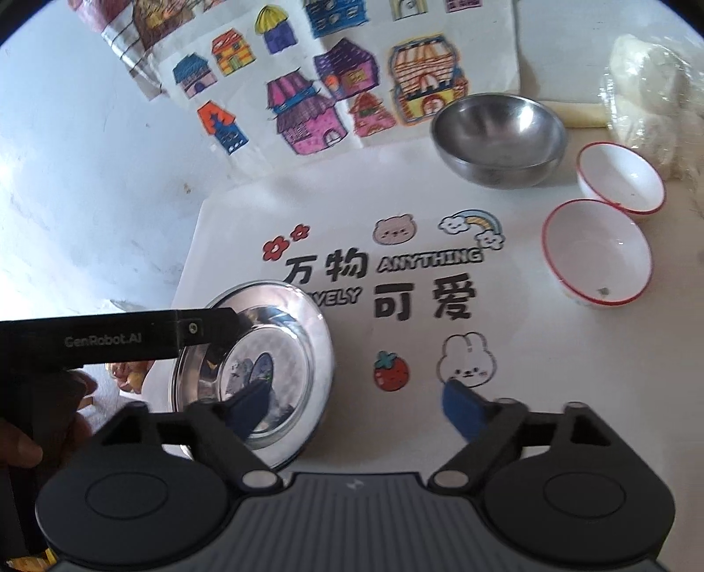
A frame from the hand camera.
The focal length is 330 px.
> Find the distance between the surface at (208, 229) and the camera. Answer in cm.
39 cm.
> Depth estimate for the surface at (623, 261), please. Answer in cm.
Somewhere near 19 cm.
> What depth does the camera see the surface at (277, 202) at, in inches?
Looks like 14 in.
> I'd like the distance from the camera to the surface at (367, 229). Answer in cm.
Roughly 30 cm.
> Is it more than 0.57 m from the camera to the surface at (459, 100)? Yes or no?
No.
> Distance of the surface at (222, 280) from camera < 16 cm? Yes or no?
No.
